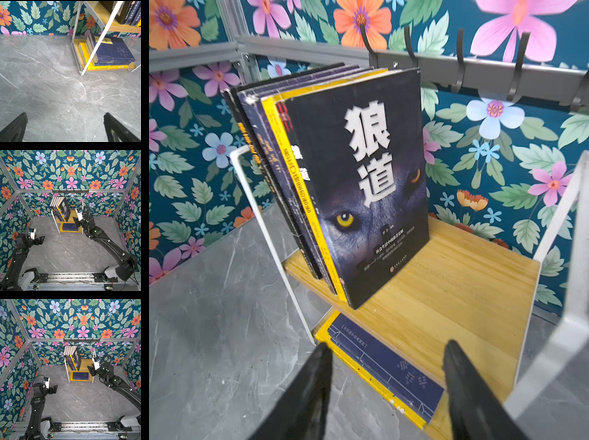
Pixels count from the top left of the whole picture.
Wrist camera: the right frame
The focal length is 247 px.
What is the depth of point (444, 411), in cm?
35.1
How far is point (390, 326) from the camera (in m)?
0.267
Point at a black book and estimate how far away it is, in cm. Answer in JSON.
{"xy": [359, 198], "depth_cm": 24.9}
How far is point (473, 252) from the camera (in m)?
0.344
